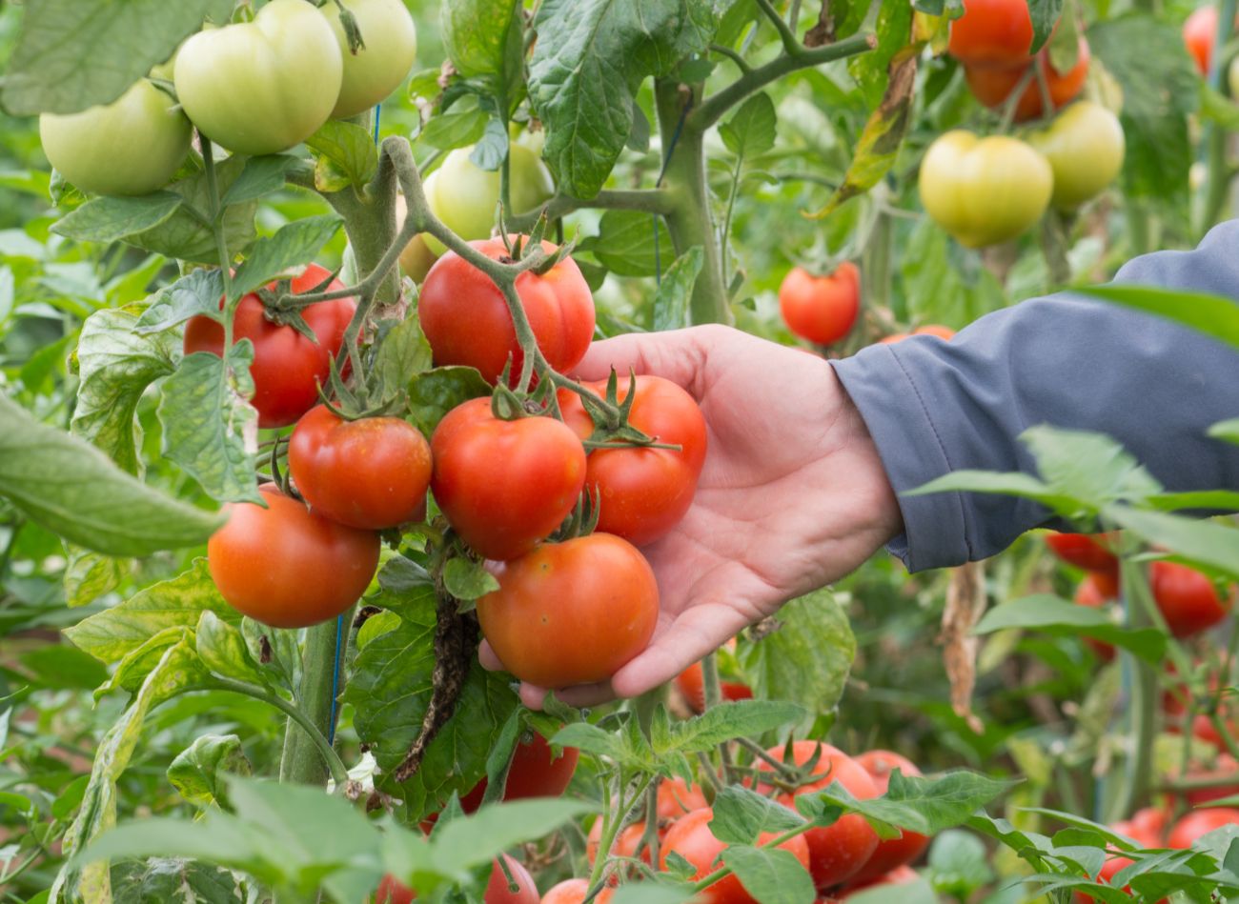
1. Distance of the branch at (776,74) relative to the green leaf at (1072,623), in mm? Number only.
298
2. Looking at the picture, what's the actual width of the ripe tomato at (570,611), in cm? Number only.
7.2
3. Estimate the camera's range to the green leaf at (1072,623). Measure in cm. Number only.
92.8
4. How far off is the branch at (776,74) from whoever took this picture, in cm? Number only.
96.9
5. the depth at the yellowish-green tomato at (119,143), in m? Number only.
0.752
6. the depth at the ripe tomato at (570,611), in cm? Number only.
79.0
